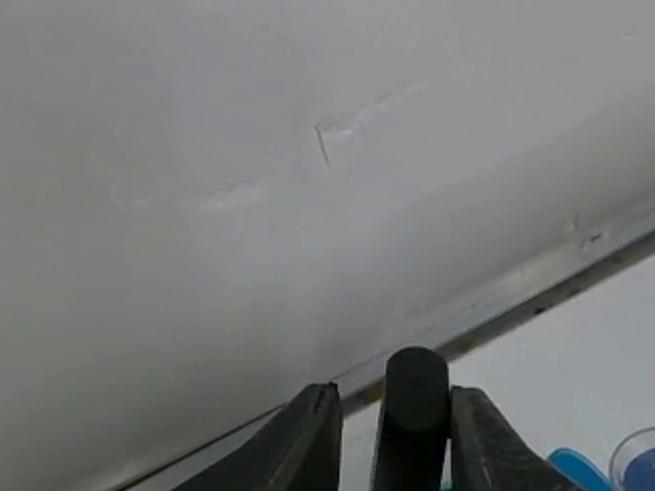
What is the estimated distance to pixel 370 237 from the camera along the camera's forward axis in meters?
0.260

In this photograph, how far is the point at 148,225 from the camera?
0.207 m

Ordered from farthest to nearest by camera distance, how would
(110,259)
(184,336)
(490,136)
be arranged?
(184,336), (490,136), (110,259)

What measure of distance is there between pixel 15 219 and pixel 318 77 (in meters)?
0.075

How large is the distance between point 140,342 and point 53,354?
26mm

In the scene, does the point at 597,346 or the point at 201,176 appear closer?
the point at 201,176

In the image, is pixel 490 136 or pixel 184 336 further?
pixel 184 336

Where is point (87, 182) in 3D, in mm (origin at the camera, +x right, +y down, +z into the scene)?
(-53, -14, 187)

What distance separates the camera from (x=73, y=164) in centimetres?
18.0

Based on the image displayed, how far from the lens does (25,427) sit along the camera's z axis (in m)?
0.267

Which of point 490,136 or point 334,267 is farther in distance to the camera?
point 334,267

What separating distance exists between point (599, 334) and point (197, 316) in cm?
14.4

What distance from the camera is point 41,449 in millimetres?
283

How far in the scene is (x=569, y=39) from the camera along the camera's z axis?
0.217 m

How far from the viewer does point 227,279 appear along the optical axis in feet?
0.803

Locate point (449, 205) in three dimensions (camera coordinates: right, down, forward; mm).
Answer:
(41, -13, 263)

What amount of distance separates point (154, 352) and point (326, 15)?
0.437ft

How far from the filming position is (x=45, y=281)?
20.9cm

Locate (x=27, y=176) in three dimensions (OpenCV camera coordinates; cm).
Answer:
(-6.3, -1.4, 17.8)

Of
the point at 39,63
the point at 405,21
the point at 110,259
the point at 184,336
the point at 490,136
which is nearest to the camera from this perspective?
the point at 39,63

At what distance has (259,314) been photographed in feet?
0.884

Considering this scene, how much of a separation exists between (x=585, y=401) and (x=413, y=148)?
0.382ft

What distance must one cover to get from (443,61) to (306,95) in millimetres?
38
